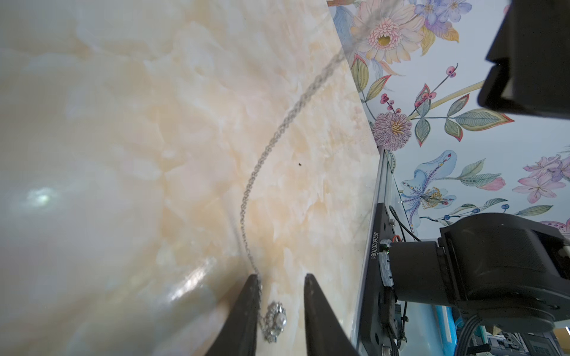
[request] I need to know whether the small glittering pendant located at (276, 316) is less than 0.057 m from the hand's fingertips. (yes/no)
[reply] Yes.
